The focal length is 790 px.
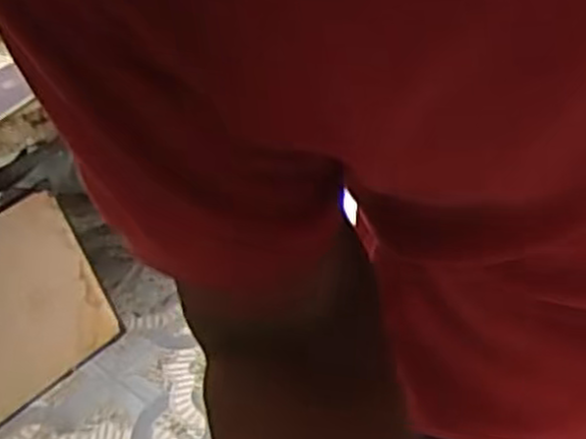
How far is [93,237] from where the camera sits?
1.749 m

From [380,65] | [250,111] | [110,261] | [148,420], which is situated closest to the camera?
[380,65]

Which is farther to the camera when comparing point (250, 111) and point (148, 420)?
point (148, 420)

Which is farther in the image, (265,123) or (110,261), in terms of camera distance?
(110,261)

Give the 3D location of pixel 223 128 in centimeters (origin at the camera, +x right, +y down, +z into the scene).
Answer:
(-2.4, -3.1, 27.7)

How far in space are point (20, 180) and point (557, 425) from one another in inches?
54.21

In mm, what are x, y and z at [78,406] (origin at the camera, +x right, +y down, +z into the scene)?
(-418, 365, 1567)

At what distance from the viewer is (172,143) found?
285 millimetres

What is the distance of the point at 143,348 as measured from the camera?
1625mm

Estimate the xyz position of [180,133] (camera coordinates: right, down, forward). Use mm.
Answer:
(-39, -30, 281)

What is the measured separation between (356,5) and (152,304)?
1.532 meters

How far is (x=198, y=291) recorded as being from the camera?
1.204 ft

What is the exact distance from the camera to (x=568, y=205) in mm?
271

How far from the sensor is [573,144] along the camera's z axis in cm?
24.3

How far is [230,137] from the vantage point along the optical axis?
0.280 m

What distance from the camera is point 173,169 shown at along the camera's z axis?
0.965ft

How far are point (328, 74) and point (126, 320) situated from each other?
1.492 m

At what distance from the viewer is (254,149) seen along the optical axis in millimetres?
285

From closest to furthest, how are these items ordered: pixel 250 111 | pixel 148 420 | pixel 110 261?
pixel 250 111 → pixel 148 420 → pixel 110 261

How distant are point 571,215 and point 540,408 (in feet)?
0.607

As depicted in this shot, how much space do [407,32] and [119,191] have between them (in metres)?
0.143

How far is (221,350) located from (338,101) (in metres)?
0.168
